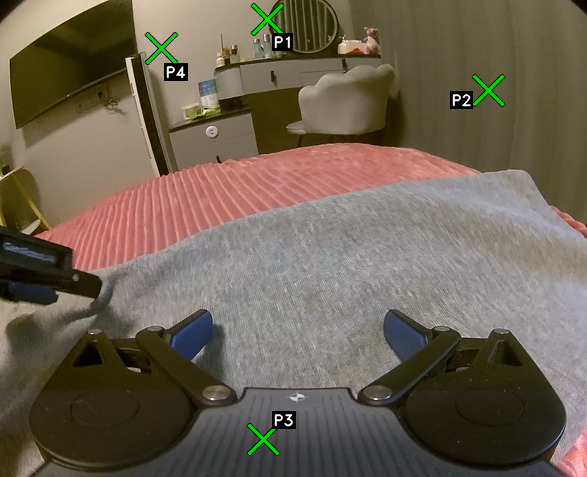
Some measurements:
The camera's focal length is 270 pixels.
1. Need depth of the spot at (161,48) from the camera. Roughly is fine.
111 centimetres
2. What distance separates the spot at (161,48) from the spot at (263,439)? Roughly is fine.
177 centimetres
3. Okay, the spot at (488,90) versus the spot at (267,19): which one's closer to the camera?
the spot at (488,90)
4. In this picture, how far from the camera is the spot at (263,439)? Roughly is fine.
4 centimetres
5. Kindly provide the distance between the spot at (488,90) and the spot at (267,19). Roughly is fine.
126 centimetres
